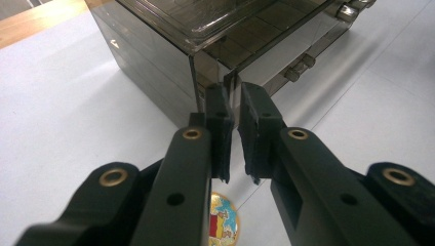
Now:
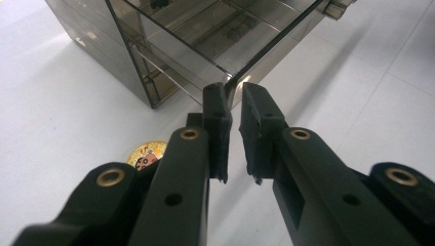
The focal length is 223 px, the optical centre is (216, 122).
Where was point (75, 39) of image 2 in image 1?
[122, 67]
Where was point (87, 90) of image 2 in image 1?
[133, 124]
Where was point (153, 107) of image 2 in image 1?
hidden
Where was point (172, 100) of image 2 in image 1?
hidden
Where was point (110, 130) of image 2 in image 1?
hidden
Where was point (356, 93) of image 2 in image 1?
[430, 147]
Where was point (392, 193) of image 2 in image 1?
on the gripper
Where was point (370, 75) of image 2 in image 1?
out of view
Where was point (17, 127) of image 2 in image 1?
[64, 161]
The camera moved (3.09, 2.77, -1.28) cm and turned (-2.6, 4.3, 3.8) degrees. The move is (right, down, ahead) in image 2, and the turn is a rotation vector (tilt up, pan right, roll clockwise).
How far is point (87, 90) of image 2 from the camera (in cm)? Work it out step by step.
Match in image 1: (133, 124)
Lens distortion: small
Without the rotation = (133, 124) rotated by (2.6, -4.3, -3.8) degrees = (113, 120)
Parallax in y = 120 - 90 = 30 px
Pixels from centre = 120 - 122 = -2 px
Depth = (focal length * move down - pixels from centre * move ahead) / parallax = (223 * 2.77 - (-2) * (-1.28)) / 30 = (617.71 - 2.56) / 30 = 615.15 / 30 = 20.5 cm
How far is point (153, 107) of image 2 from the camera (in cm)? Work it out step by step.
Match in image 1: hidden, so can't triangulate
Depth by eye ≈ 19.0 cm
